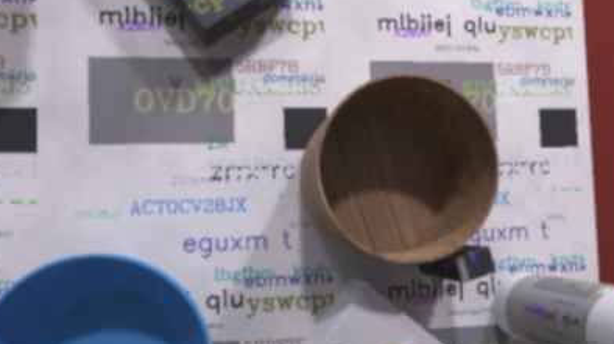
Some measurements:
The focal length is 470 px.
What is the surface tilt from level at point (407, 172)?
0°.
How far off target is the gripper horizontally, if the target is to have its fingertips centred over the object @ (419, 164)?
12.0 centimeters.
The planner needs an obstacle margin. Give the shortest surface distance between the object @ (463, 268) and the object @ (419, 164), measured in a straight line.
0.6 centimeters.
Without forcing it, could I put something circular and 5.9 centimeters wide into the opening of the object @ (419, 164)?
Yep.
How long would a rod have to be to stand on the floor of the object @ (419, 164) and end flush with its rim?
6.2 centimeters.
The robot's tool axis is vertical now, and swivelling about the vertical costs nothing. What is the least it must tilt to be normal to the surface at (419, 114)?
87°.
